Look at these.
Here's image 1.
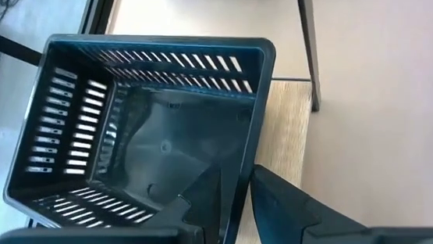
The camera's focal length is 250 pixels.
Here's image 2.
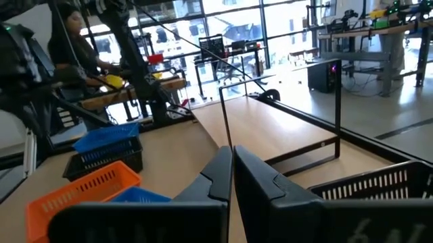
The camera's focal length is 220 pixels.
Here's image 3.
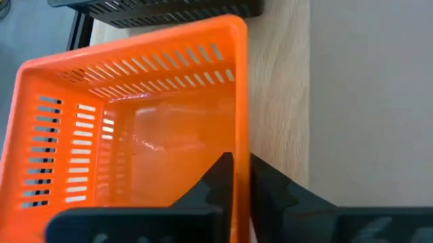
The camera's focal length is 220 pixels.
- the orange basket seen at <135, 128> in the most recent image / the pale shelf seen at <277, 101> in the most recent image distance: 0.11 meters
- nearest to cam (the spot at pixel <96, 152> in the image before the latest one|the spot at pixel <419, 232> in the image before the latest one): the spot at pixel <419, 232> in the image before the latest one
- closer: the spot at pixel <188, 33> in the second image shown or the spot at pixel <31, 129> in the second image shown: the spot at pixel <31, 129> in the second image shown
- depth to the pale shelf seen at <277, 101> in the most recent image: 0.14 meters
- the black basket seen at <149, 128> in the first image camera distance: 0.18 meters
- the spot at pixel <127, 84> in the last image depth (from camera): 0.16 meters
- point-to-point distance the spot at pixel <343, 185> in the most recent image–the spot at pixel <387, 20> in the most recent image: 0.13 meters
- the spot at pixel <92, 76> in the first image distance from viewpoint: 0.19 meters
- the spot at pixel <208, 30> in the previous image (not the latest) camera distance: 3.33 meters
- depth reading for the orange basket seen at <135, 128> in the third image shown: 0.18 meters
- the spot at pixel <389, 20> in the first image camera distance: 0.17 meters
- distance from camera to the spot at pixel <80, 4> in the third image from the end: 1.72 meters
